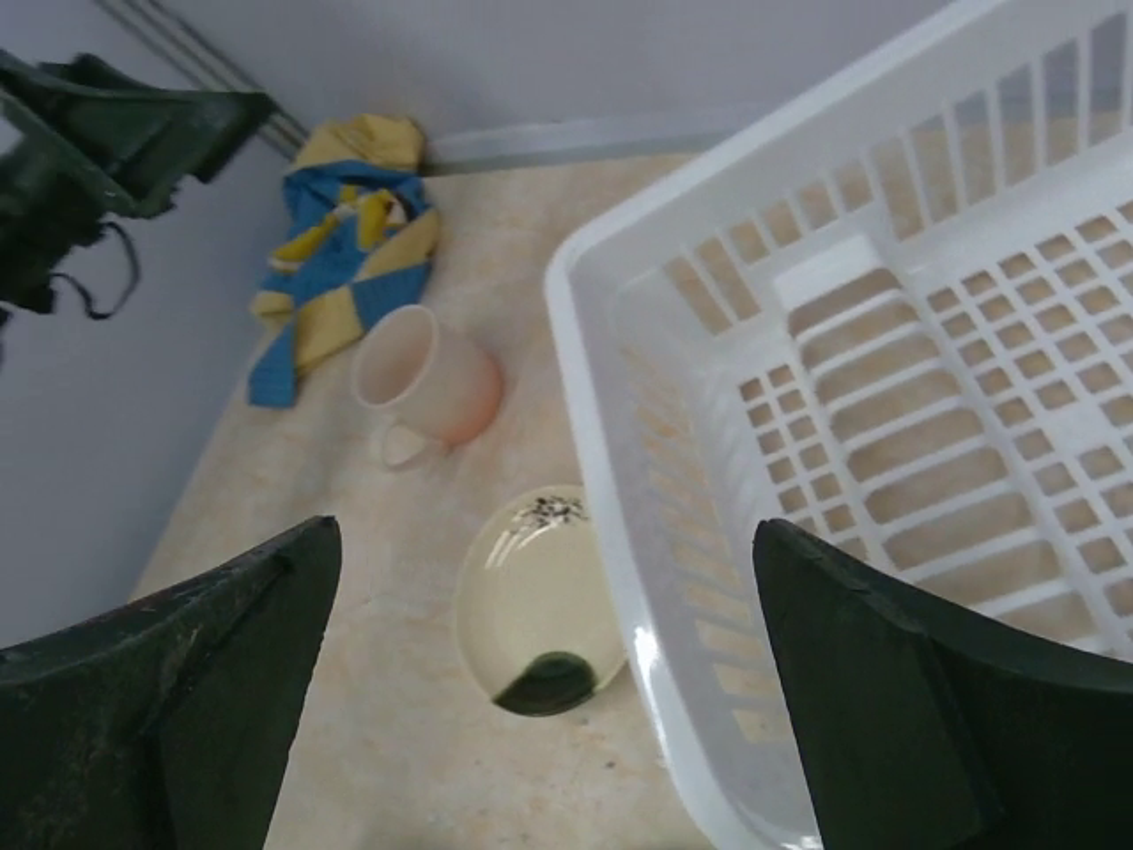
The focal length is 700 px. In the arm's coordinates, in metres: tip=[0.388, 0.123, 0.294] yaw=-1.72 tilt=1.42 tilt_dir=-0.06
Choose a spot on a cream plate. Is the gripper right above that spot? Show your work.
Cream plate: at (537, 624)
Going straight down, the gripper lands at: (830, 696)
Gap right in the picture ≈ -0.182 m
Gap up in the picture ≈ 0.063 m
Picture right, in the arm's axes = (cos(yaw), sin(yaw)) = (cos(-1.72), sin(-1.72)) = (-0.149, -0.989)
Picture up, in the arm's axes = (-sin(yaw), cos(yaw)) = (0.989, -0.149)
Move = gap right · picture right + gap up · picture up = -0.182 · (-0.149, -0.989) + 0.063 · (0.989, -0.149) = (0.089, 0.171) m
Target = tip + move = (0.388, 0.123) + (0.089, 0.171) = (0.477, 0.294) m
Distance to move = √(0.089² + 0.171²) = 0.193 m
Lined up (within 0.02 m)? 0.193 ≥ 0.02, so no
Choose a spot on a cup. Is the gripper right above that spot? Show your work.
Cup: at (422, 399)
Going straight down, the gripper lands at: (830, 696)
Gap right in the picture ≈ -0.235 m
Gap up in the picture ≈ 0.216 m
Picture right, in the arm's axes = (cos(yaw), sin(yaw)) = (cos(-1.72), sin(-1.72)) = (-0.149, -0.989)
Picture up, in the arm's axes = (-sin(yaw), cos(yaw)) = (0.989, -0.149)
Move = gap right · picture right + gap up · picture up = -0.235 · (-0.149, -0.989) + 0.216 · (0.989, -0.149) = (0.249, 0.200) m
Target = tip + move = (0.388, 0.123) + (0.249, 0.200) = (0.637, 0.323) m
Distance to move = √(0.249² + 0.200²) = 0.319 m
Lined up (within 0.02 m)? 0.319 ≥ 0.02, so no
